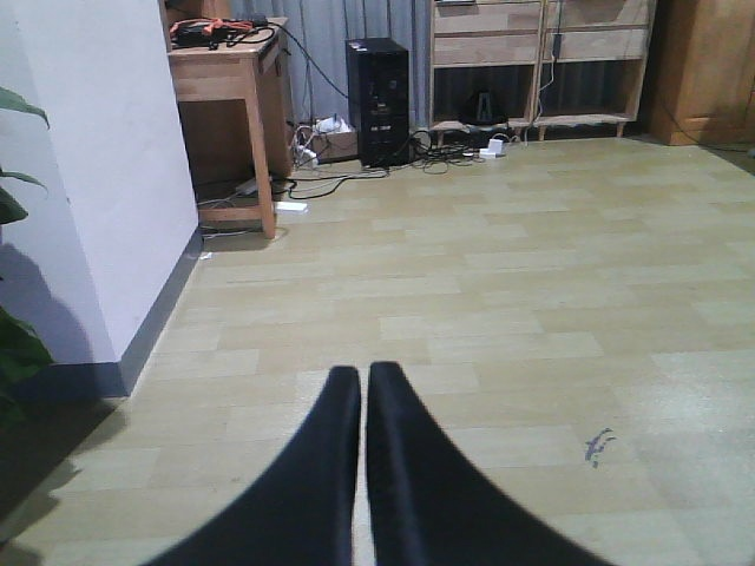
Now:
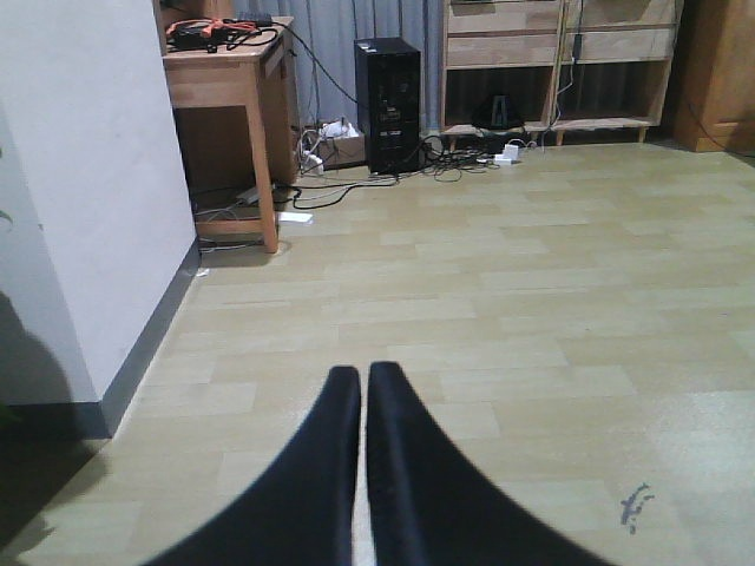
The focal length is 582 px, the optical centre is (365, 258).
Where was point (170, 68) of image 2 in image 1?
[174, 64]
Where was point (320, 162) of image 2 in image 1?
[314, 155]
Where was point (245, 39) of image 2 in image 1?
[244, 37]
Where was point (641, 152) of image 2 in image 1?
[618, 146]
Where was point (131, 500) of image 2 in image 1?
[149, 447]
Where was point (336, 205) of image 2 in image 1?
[330, 195]
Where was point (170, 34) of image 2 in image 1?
[173, 33]
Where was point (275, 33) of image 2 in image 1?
[272, 32]
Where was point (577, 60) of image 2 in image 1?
[557, 59]
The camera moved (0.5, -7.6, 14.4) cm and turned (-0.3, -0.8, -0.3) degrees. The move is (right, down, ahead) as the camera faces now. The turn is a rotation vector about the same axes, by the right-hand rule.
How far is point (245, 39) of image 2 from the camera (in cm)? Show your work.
Match in image 1: (244, 37)
Lens distortion: small
Without the rotation = (244, 37) rotated by (0.3, 0.8, 0.3) degrees = (253, 34)
Disparity in x = 253 - 245 = 8 px, too small to triangulate
Estimated depth ≈ 210.7 cm
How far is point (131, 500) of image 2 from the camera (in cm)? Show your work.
Match in image 1: (149, 447)
Lens distortion: small
Without the rotation = (149, 447) rotated by (0.3, 0.8, 0.3) degrees = (158, 442)
Disparity in y = 442 - 500 = -58 px
Pixels from centre = 442 - 258 = 184 px
Depth = (focal length × move down - pixels from centre × move ahead) / disparity = (582 × (-7.6) - 184 × 14.4) / (-58) = (-4423.2 - 2649.6) / (-58) = -7072.8 / (-58) = 121.9 cm
